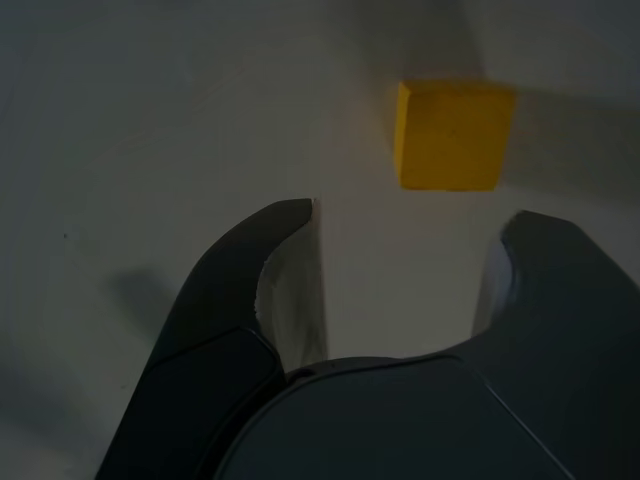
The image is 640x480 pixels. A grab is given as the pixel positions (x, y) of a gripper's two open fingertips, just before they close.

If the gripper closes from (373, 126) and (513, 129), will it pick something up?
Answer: Yes

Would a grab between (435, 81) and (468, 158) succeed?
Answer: No

